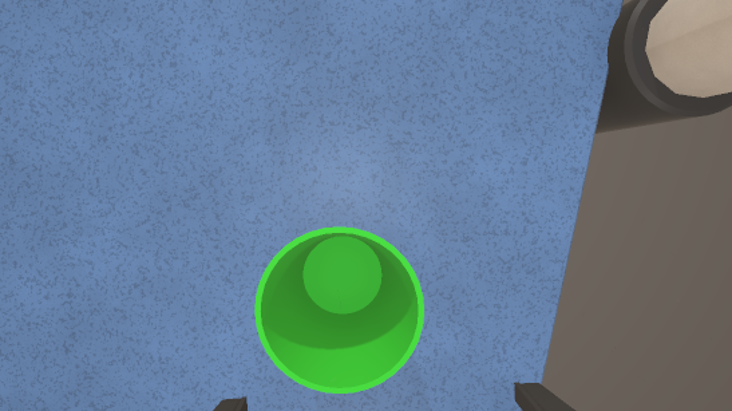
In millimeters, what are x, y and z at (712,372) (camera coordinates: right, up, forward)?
(957, -462, 1202)

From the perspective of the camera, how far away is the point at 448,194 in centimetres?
28.5

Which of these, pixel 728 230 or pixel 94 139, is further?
pixel 728 230

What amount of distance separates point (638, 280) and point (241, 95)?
1.26m

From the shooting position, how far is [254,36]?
0.27 m

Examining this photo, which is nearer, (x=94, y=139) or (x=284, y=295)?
(x=284, y=295)

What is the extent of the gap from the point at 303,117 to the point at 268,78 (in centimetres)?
3.5

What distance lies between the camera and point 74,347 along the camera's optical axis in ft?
0.93

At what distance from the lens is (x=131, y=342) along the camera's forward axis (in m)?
0.28

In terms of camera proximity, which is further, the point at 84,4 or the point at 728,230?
the point at 728,230

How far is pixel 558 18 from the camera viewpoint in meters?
0.28

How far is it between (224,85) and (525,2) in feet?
0.69

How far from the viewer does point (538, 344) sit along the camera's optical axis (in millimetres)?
295

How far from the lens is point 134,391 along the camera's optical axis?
11.29 inches

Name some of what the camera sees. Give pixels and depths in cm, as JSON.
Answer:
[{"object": "cup", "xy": [339, 309], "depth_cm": 28.4}]

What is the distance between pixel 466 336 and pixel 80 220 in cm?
27.9

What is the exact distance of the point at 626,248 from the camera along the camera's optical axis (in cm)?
116.6

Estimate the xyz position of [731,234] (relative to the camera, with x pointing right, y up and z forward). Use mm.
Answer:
(992, -79, 1174)
